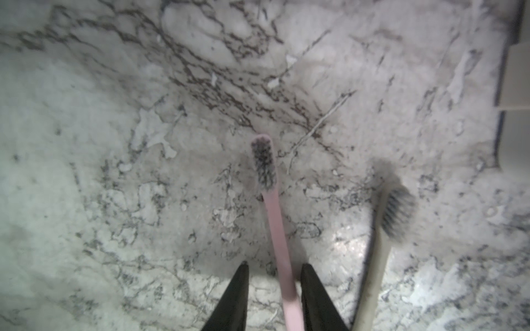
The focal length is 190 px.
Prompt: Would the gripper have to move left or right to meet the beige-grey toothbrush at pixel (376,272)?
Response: Right

